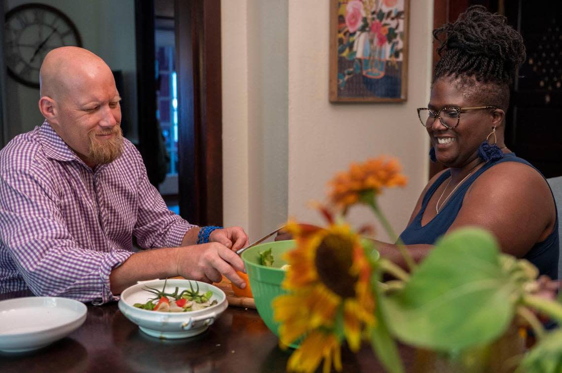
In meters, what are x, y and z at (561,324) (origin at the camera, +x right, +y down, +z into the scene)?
(0.20, 0.10, 0.39)

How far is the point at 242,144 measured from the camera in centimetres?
285

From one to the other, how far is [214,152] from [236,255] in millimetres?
1515

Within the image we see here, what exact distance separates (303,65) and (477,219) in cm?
147

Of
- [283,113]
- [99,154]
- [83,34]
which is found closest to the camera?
[99,154]

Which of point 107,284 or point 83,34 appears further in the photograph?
point 83,34

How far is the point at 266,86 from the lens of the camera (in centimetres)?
274

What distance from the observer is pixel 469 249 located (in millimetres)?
362

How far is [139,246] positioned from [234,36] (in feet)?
3.93

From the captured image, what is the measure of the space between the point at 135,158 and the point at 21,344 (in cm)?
115

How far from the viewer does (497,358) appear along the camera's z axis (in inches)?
16.0

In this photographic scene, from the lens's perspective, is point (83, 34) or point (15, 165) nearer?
point (15, 165)

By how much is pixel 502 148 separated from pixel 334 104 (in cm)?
126

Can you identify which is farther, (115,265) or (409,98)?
(409,98)

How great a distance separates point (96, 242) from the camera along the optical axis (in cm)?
180

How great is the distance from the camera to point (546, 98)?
3592 millimetres

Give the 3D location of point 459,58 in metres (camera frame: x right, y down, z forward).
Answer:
(0.51, -0.37, 1.59)

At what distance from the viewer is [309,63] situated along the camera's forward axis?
2682mm

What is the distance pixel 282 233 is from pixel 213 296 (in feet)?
1.14

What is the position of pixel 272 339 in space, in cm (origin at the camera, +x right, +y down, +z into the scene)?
(-2, 30, 108)

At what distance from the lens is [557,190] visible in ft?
5.40

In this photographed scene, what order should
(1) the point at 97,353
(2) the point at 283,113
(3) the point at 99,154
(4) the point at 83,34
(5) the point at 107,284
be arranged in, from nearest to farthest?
(1) the point at 97,353
(5) the point at 107,284
(3) the point at 99,154
(2) the point at 283,113
(4) the point at 83,34

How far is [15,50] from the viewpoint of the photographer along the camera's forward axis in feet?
17.6
